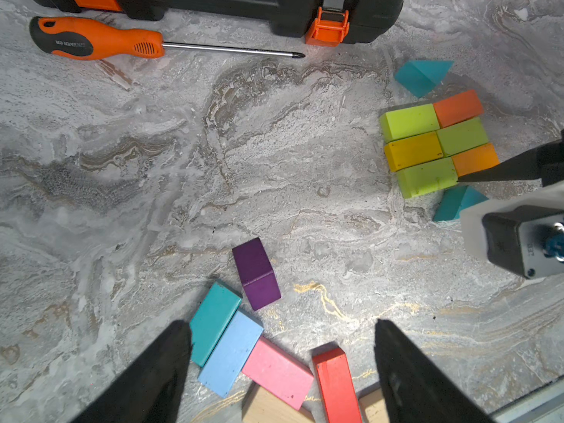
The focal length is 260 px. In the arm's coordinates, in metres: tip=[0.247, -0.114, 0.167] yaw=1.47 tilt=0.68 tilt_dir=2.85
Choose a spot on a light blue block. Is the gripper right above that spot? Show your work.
Light blue block: pixel (239, 339)
Going straight down, the gripper lands at: (260, 283)
Offset right in the picture: about -0.016 m
Offset up in the picture: about -0.046 m
Picture right, in the arm's axes = (cos(yaw), sin(yaw)) = (cos(1.47), sin(1.47)) = (0.101, 0.995)
Picture up, in the arm's axes = (-sin(yaw), cos(yaw)) = (-0.995, 0.101)
Move = offset right * picture right + offset up * picture up = -0.016 * (0.101, 0.995) + (-0.046) * (-0.995, 0.101) = (0.044, -0.021) m
New position = tip + move = (0.247, -0.114) + (0.044, -0.021) = (0.291, -0.135) m
Length of the move = sqrt(0.044^2 + (-0.021)^2) = 0.049 m
Lined up (within 0.02 m)? 0.049 >= 0.02, so no
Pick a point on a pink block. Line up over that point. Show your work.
Pink block: pixel (272, 368)
Going straight down, the gripper lands at: (260, 283)
Offset right in the picture: about 0.013 m
Offset up in the picture: about -0.069 m
Picture right, in the arm's axes = (cos(yaw), sin(yaw)) = (cos(1.47), sin(1.47)) = (0.101, 0.995)
Picture up, in the arm's axes = (-sin(yaw), cos(yaw)) = (-0.995, 0.101)
Move = offset right * picture right + offset up * picture up = 0.013 * (0.101, 0.995) + (-0.069) * (-0.995, 0.101) = (0.070, 0.006) m
New position = tip + move = (0.247, -0.114) + (0.070, 0.006) = (0.317, -0.108) m
Length of the move = sqrt(0.070^2 + 0.006^2) = 0.070 m
Already lined up (within 0.02 m)? 0.070 >= 0.02, so no
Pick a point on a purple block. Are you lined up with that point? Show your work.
Purple block: pixel (249, 254)
Going straight down, the gripper lands at: (260, 283)
Offset right in the picture: about -0.010 m
Offset up in the picture: about 0.023 m
Picture right, in the arm's axes = (cos(yaw), sin(yaw)) = (cos(1.47), sin(1.47)) = (0.101, 0.995)
Picture up, in the arm's axes = (-sin(yaw), cos(yaw)) = (-0.995, 0.101)
Move = offset right * picture right + offset up * picture up = -0.010 * (0.101, 0.995) + 0.023 * (-0.995, 0.101) = (-0.024, -0.008) m
New position = tip + move = (0.247, -0.114) + (-0.024, -0.008) = (0.223, -0.122) m
Length of the move = sqrt((-0.024)^2 + (-0.008)^2) = 0.025 m
Lined up (within 0.02 m)? 0.025 >= 0.02, so no
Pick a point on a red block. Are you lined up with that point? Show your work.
Red block: pixel (331, 363)
Going straight down, the gripper lands at: (260, 283)
Offset right in the picture: about 0.067 m
Offset up in the picture: about -0.069 m
Picture right, in the arm's axes = (cos(yaw), sin(yaw)) = (cos(1.47), sin(1.47)) = (0.101, 0.995)
Picture up, in the arm's axes = (-sin(yaw), cos(yaw)) = (-0.995, 0.101)
Move = offset right * picture right + offset up * picture up = 0.067 * (0.101, 0.995) + (-0.069) * (-0.995, 0.101) = (0.075, 0.060) m
New position = tip + move = (0.247, -0.114) + (0.075, 0.060) = (0.322, -0.054) m
Length of the move = sqrt(0.075^2 + 0.060^2) = 0.096 m
Lined up (within 0.02 m)? 0.096 >= 0.02, so no
